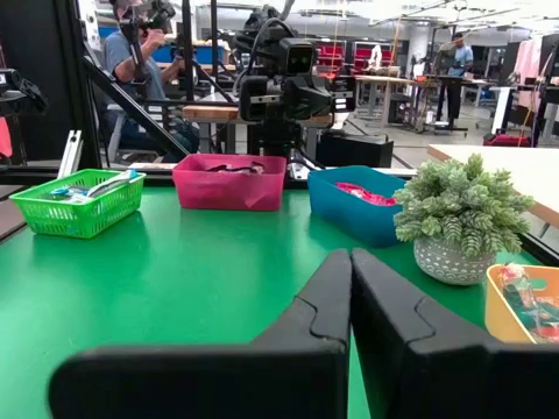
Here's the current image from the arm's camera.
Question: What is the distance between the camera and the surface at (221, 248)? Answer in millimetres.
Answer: 510 millimetres.

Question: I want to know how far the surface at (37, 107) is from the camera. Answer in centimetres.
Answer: 94.3 centimetres.

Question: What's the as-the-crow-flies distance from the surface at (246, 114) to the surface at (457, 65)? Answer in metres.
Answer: 4.666 metres.

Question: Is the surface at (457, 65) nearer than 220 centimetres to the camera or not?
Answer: No.

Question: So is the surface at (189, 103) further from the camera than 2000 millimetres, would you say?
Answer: Yes.

